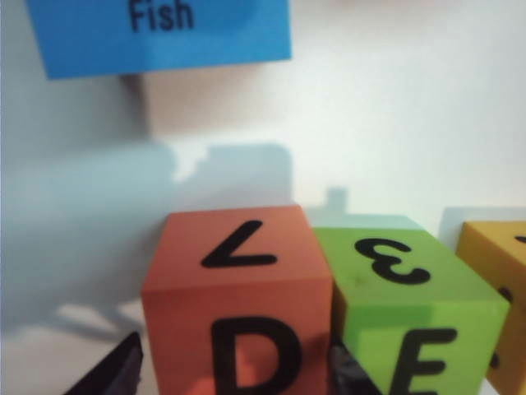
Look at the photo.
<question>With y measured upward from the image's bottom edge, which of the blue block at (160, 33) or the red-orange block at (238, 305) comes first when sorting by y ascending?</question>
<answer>the red-orange block</answer>
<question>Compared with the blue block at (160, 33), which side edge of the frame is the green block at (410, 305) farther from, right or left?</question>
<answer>left</answer>
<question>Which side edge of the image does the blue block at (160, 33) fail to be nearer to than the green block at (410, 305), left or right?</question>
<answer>right</answer>
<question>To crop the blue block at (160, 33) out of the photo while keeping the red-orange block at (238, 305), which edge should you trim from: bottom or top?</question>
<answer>top</answer>
